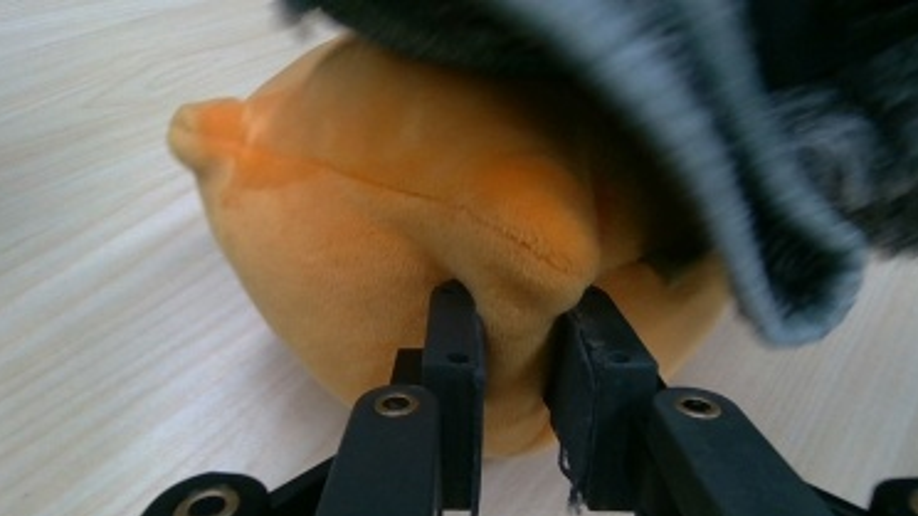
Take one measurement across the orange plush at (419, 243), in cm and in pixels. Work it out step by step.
True span: about 8.6 cm
Endpoints: (275, 328), (614, 130)
Span in pixels = sqrt((614 - 275)^2 + (328 - 130)^2) = 393 px
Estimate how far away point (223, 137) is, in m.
0.11
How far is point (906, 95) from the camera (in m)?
0.09
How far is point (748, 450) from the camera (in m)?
0.06
